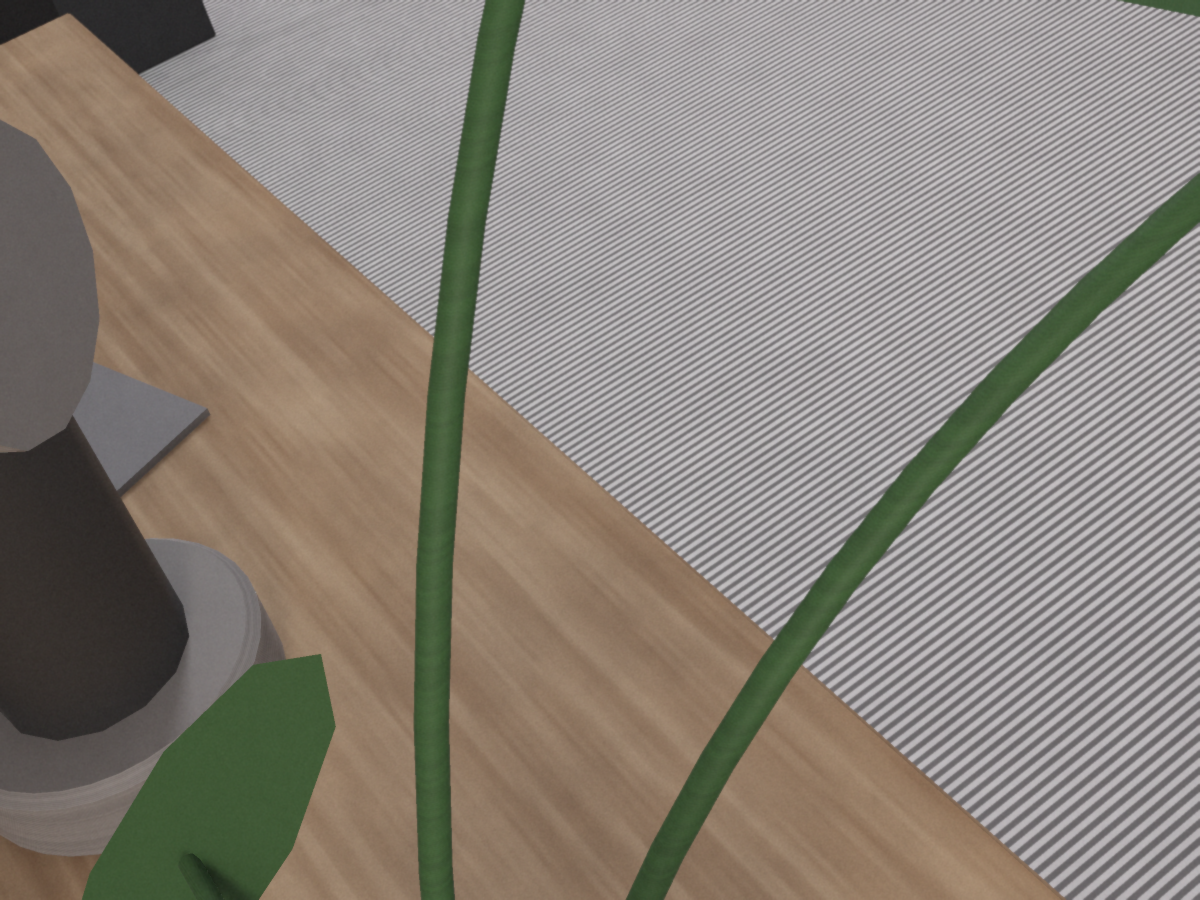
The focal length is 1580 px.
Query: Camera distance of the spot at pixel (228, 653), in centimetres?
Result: 53 cm
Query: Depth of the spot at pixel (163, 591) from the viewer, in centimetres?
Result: 52 cm
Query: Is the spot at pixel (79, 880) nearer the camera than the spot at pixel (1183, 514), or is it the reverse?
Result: The spot at pixel (79, 880)
